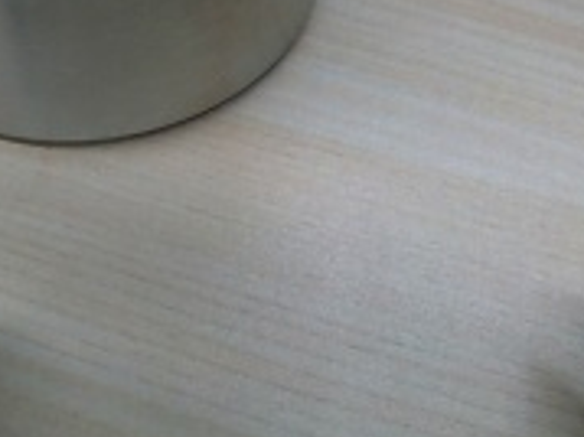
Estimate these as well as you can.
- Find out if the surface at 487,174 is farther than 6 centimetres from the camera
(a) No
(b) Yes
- b
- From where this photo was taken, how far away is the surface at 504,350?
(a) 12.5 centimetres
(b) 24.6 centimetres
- a
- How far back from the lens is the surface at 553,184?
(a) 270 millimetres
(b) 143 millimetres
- b
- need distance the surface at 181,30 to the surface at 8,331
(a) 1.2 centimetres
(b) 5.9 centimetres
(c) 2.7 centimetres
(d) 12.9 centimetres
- b
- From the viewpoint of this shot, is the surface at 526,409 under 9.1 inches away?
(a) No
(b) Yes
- b
